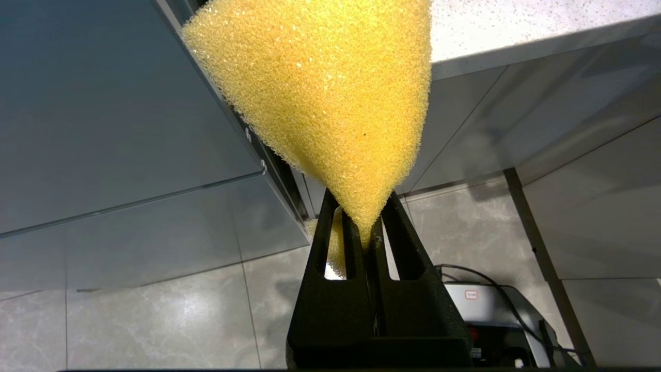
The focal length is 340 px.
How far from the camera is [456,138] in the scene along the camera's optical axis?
63.5 centimetres

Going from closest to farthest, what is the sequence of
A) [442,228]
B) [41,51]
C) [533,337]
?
[41,51] → [533,337] → [442,228]

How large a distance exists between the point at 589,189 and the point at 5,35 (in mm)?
1016

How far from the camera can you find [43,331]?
3.451 feet

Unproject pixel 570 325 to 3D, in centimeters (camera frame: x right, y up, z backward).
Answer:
(71.3, -40.2, -98.7)

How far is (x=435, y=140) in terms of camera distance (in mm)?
627

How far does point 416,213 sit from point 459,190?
0.17 metres

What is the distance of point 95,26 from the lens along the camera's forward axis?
0.559 feet

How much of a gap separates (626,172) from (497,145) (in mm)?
270

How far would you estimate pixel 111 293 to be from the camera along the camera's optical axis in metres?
1.09

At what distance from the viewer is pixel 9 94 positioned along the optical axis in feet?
0.67

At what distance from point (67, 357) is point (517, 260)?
56.78 inches

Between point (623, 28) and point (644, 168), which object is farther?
point (644, 168)

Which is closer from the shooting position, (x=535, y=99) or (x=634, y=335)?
(x=535, y=99)

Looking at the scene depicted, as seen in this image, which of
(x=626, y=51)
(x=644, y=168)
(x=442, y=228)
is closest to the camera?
(x=626, y=51)

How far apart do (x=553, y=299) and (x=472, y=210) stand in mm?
356

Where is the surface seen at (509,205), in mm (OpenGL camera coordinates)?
(596, -48, -1116)

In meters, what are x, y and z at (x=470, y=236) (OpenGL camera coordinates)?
(0.451, -0.149, -1.083)

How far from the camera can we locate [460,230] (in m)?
1.09

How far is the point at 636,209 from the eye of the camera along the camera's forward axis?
69.9cm

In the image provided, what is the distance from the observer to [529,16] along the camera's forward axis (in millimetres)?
362

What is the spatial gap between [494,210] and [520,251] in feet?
0.50

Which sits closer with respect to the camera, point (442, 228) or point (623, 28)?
point (623, 28)
